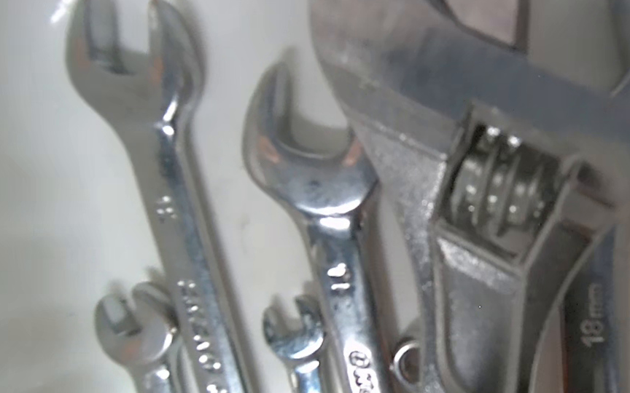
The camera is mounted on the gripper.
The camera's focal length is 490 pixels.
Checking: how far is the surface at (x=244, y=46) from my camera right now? approximately 0.108 meters
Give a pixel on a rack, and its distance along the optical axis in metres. I don't see a rack.
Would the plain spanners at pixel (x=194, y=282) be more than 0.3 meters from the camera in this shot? no
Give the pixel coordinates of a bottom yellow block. This photo doesn't show any bottom yellow block.
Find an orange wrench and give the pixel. I'd need a view that shows the orange wrench, and this one doesn't.
